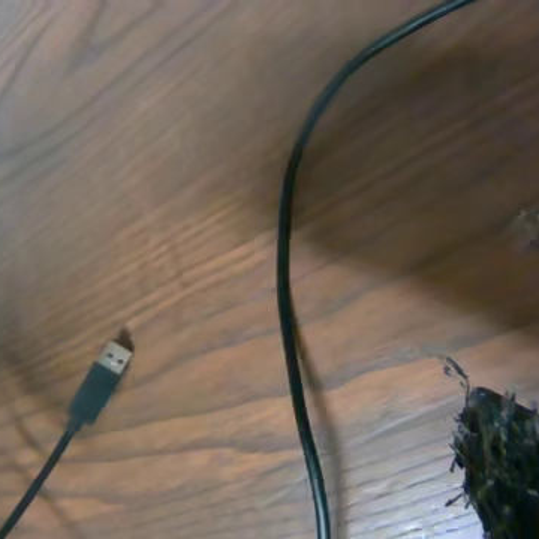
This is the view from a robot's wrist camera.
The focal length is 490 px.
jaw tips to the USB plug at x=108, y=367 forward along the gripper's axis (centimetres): 13.1
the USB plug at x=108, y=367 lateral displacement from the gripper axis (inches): left by 1.9
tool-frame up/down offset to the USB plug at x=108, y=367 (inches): down by 3.1
